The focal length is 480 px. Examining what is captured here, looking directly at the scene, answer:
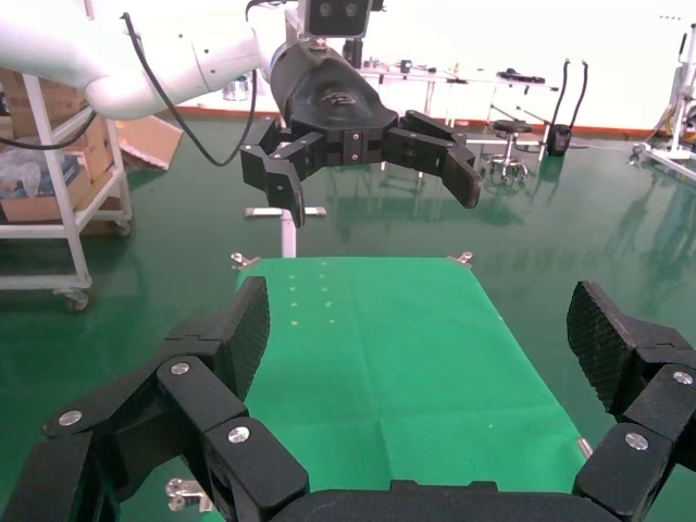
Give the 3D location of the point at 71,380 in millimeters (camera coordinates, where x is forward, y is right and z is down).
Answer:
(1382, -764, 332)

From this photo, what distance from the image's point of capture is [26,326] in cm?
158.0

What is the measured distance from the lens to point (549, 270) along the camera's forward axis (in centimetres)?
198.7

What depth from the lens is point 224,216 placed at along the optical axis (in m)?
2.23

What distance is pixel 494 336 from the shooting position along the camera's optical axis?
93.7cm

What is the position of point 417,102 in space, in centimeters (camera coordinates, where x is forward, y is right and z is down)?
(331.9, 49.3, -111.4)

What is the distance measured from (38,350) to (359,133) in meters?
1.52

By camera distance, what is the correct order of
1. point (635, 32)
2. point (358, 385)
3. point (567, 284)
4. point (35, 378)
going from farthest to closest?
1. point (635, 32)
2. point (567, 284)
3. point (35, 378)
4. point (358, 385)

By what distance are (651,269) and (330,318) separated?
68.97 inches

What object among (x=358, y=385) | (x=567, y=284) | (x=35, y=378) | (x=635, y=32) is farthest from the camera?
(x=635, y=32)

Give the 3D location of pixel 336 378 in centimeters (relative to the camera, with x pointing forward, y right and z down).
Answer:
(84.5, -1.8, 21.0)

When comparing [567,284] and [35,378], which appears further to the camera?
[567,284]

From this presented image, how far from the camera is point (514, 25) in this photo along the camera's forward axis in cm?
338.3

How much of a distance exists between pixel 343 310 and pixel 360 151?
0.71 m

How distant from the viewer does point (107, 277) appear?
5.944 ft

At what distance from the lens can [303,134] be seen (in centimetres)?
33.2

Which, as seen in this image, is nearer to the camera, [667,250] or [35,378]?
[35,378]

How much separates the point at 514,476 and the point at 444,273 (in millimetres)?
555

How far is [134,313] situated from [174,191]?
3.273 feet

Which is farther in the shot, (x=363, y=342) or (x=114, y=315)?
(x=114, y=315)

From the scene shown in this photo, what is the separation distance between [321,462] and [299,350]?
0.25 m

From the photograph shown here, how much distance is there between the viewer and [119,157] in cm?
188.7

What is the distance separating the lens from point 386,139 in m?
0.34
